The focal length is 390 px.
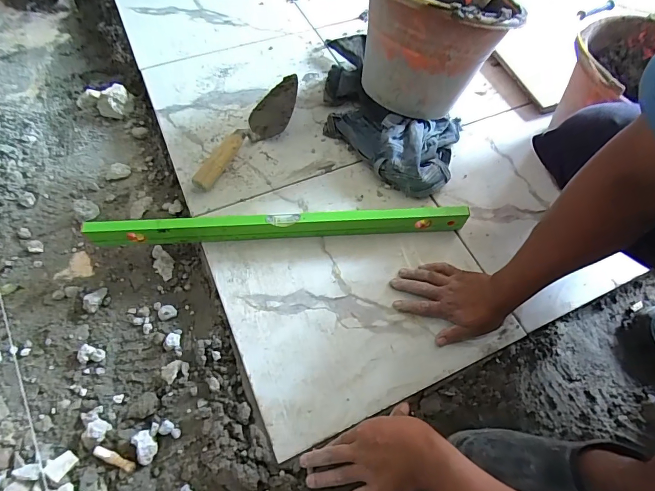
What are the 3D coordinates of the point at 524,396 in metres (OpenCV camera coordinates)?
(0.291, 0.223, 0.565)

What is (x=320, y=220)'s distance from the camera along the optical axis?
1.984 ft

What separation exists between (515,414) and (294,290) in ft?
1.206

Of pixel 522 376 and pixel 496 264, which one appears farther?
pixel 496 264

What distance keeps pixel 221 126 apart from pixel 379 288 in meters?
0.446

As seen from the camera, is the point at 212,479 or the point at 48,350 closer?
the point at 212,479

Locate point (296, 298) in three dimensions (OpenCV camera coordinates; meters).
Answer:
(-0.047, 0.082, 0.591)

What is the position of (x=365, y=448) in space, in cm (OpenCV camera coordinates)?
(4.4, 23.5, 44.6)

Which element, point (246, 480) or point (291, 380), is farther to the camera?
point (291, 380)

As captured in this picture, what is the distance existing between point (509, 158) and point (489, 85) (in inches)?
8.12

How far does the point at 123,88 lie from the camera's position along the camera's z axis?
2.733 feet

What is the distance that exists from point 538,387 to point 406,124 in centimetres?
49.5

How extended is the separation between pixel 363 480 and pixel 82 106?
90.3 cm

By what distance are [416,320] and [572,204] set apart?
0.263m

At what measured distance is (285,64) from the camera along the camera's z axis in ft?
2.783

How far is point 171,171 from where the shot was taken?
0.750 metres

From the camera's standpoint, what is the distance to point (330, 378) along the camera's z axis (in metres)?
0.537

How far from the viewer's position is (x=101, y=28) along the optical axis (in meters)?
0.965

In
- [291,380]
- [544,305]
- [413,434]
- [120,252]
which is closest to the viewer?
[413,434]

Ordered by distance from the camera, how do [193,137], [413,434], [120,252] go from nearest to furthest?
[413,434] < [120,252] < [193,137]

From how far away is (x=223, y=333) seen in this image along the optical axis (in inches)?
22.72

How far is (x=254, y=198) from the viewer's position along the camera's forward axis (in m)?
0.680

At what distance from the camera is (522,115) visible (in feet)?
2.644
